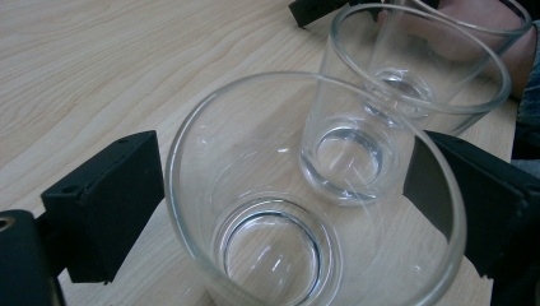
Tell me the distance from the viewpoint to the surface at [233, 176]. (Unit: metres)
0.160m

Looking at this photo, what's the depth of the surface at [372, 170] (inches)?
6.6in

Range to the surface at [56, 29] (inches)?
8.8in

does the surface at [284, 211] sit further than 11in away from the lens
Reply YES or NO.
NO

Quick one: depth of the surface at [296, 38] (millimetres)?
265mm

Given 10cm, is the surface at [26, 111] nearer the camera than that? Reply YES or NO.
NO

